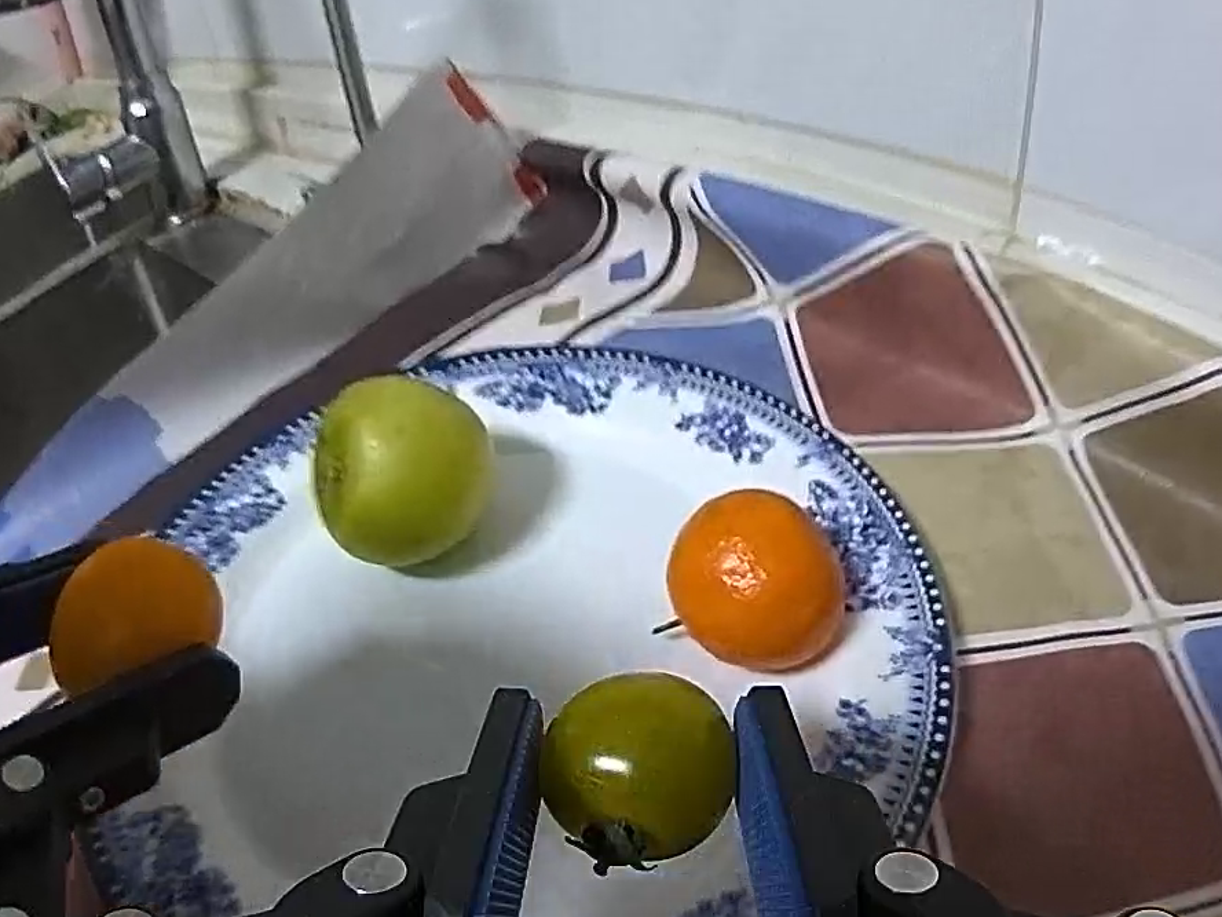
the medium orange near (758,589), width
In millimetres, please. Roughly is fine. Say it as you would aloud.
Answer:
Forty-one millimetres.
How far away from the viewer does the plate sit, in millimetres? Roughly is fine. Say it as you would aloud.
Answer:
Two hundred millimetres.
